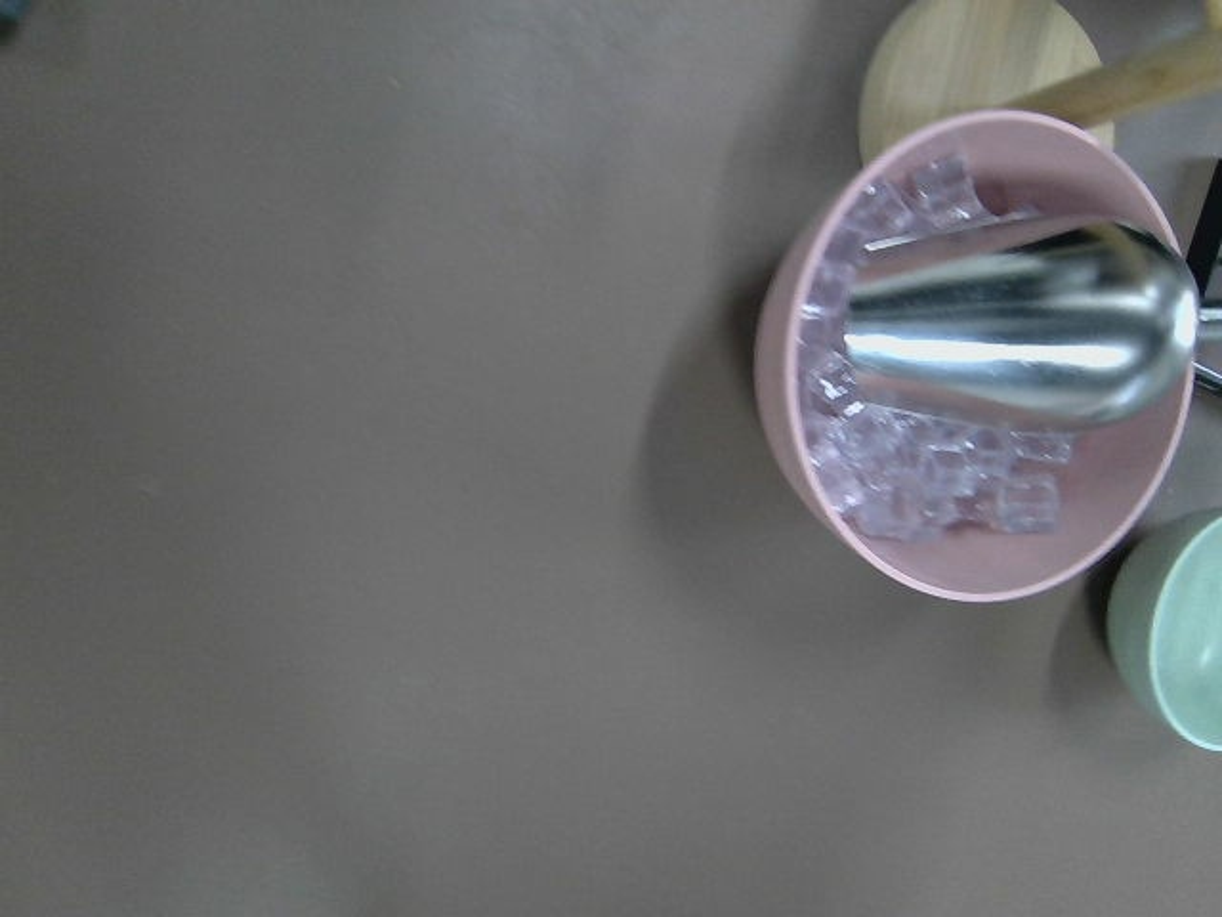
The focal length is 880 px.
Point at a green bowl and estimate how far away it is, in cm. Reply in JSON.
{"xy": [1156, 577], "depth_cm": 49.2}
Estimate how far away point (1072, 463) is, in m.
0.43
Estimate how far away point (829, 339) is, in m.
0.39
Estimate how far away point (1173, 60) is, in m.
0.34
